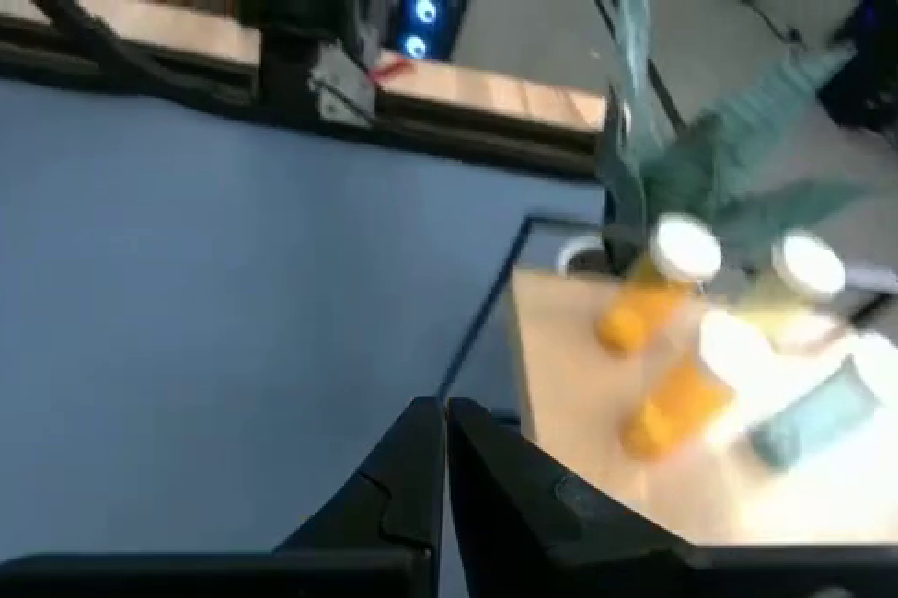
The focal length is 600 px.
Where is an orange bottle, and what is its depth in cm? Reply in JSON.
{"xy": [679, 264], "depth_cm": 22.7}
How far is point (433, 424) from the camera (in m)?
0.09
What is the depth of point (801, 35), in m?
3.35
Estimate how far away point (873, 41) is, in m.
2.84
